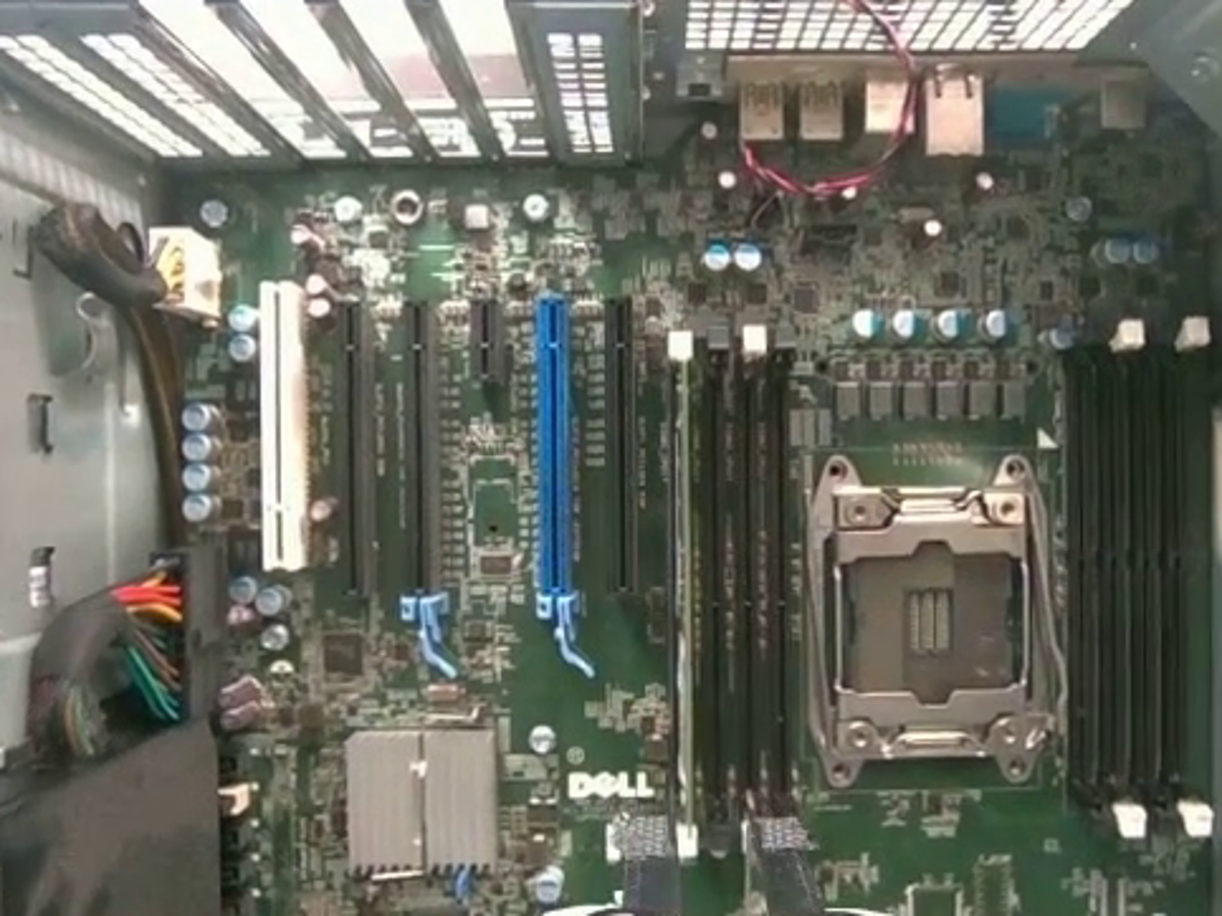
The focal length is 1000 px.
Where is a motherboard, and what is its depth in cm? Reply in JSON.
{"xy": [697, 492], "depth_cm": 31.2}
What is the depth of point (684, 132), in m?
0.31
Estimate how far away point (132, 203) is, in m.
0.30
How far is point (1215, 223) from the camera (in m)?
0.31
